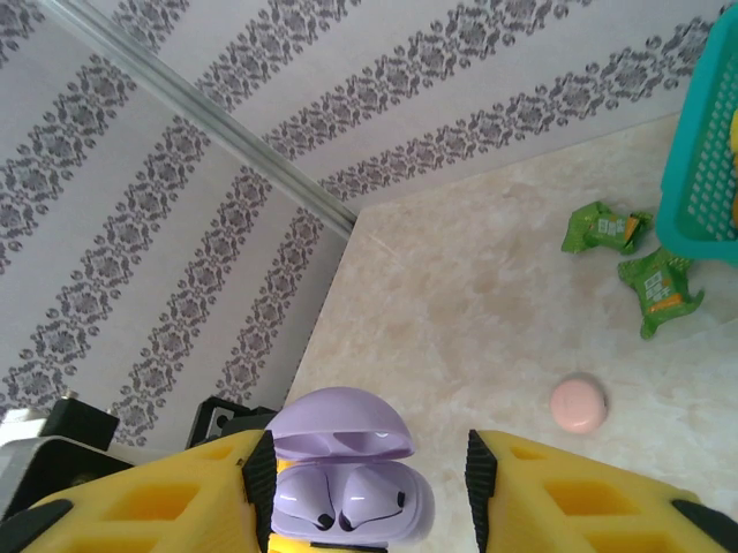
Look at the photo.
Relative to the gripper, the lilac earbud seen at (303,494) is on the left.
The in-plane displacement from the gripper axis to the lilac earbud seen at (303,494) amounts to 1.9 cm left and 3.5 cm down.
